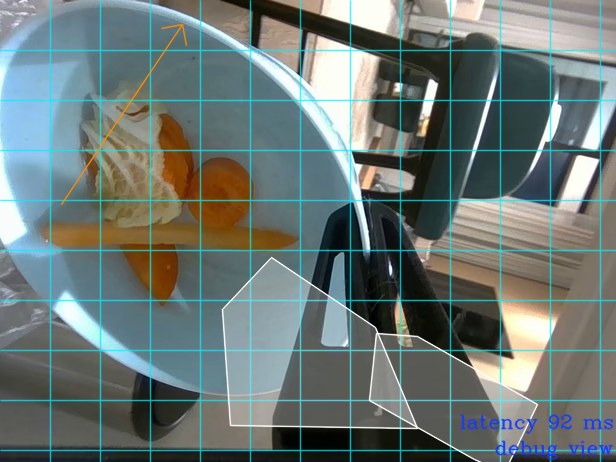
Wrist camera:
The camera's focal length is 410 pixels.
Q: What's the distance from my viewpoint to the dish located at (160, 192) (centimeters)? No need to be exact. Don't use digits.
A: Fifteen centimetres.
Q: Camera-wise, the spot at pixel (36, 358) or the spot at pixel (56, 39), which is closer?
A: The spot at pixel (56, 39).
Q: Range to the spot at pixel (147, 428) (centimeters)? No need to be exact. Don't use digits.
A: Forty-eight centimetres.
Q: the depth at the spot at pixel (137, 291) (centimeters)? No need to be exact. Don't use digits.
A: Seventeen centimetres.
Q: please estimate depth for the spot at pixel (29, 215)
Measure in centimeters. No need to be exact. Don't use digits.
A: Fourteen centimetres.
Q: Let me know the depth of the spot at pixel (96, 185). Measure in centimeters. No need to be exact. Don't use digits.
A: Sixteen centimetres.
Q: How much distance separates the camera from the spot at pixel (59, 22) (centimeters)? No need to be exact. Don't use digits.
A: Eleven centimetres.
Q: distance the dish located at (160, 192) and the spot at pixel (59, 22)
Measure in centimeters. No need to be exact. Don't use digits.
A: Six centimetres.
